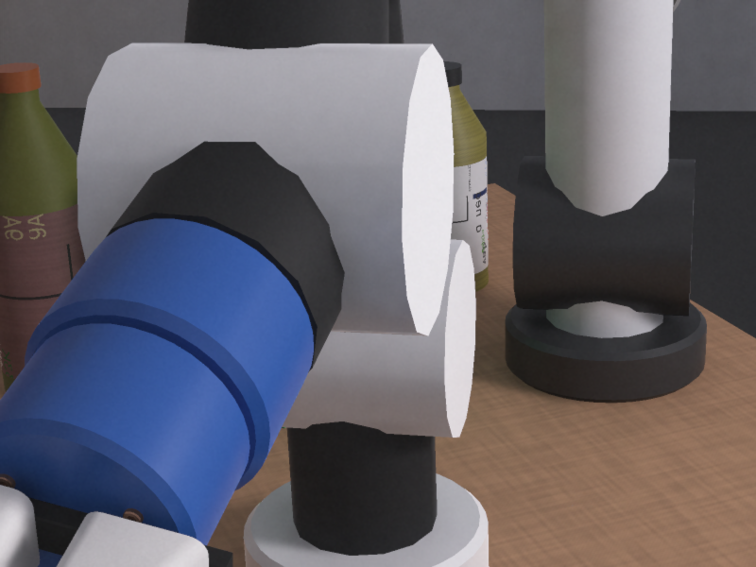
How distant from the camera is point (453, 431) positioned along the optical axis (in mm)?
669

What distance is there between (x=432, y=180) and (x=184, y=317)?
0.127 metres

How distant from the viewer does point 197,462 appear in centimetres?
35.5

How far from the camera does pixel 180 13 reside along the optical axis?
448.9 cm

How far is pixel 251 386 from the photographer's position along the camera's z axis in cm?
37.7

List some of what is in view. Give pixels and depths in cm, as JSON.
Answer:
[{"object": "bottle", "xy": [32, 214], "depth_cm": 91.1}]

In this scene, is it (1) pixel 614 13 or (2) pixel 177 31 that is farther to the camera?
(2) pixel 177 31

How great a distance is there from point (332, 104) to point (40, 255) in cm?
53.1

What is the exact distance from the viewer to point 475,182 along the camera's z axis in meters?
1.084

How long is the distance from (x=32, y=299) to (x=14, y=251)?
3.3 cm

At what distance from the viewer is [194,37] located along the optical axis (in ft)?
1.598

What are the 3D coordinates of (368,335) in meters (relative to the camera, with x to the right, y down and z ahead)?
(-0.004, 0.023, 0.644)

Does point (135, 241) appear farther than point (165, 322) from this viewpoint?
Yes

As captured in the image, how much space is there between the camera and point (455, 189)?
1077mm

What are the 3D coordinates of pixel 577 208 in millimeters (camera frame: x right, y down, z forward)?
(126, -47, 904)

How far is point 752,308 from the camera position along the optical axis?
284.1cm

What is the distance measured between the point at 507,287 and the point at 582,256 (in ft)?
0.720

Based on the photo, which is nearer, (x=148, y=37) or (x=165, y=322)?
(x=165, y=322)
